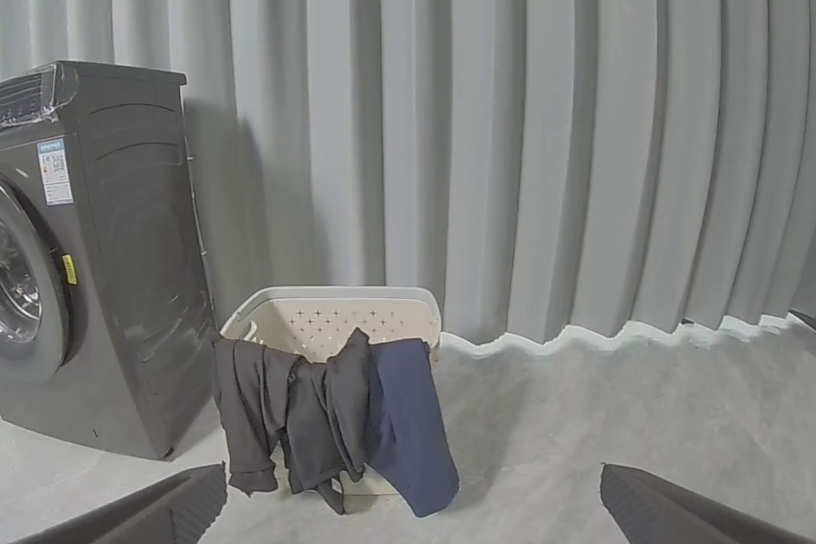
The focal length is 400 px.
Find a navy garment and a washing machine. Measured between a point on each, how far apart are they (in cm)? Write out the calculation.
Navy garment: pixel (406, 426), depth ~ 58.1 cm
Washing machine: pixel (54, 178), depth ~ 54.6 cm
Gap in the image plane ~ 71.4 cm
Depth gap = 58.1 - 54.6 = 3.5 cm
Total distance = sqrt(gap in the image plane**2 + depth gap**2) = sqrt(71.4**2 + 3.5**2) = 71.5 cm
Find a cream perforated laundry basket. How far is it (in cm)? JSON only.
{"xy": [307, 323], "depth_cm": 86.5}
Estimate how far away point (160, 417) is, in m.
0.78
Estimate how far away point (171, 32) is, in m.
0.95
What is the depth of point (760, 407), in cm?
86.0
